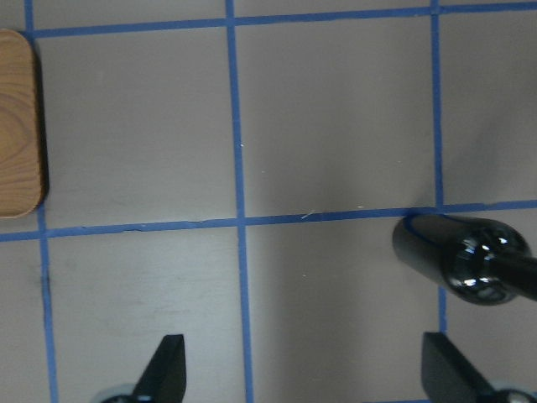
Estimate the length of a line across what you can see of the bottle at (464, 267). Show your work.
True span ~ 7.2 cm
Edge pixels: (461, 298), (469, 218)
Span in the image = sqrt((469 - 461)**2 + (298 - 218)**2) = 80 px
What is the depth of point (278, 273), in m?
0.475
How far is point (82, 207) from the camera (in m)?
0.471
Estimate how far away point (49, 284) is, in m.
0.474
